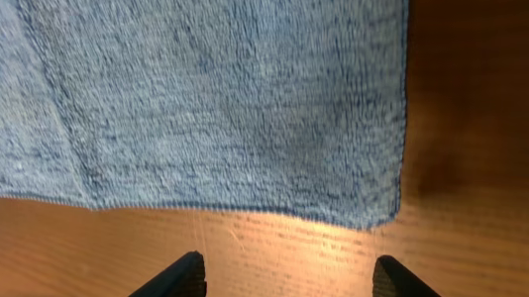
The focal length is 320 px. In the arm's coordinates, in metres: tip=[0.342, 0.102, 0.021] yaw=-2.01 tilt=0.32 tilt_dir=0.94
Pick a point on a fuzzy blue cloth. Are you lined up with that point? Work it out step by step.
Fuzzy blue cloth: pixel (197, 96)
Where the gripper would land: (315, 220)
Offset right in the image ~ -0.048 m
Offset up in the image ~ 0.045 m
Image right, in the arm's axes = (cos(yaw), sin(yaw)) = (cos(-2.01), sin(-2.01)) = (-0.425, -0.905)
Image up, in the arm's axes = (-sin(yaw), cos(yaw)) = (0.905, -0.425)
Move = offset right * image right + offset up * image up = -0.048 * (-0.425, -0.905) + 0.045 * (0.905, -0.425) = (0.061, 0.024) m
Goal = tip + move = (0.342, 0.102) + (0.061, 0.024) = (0.403, 0.126) m
Distance to move = sqrt(0.061**2 + 0.024**2) = 0.066 m
Lined up (within 0.02 m)? 0.066 >= 0.02, so no
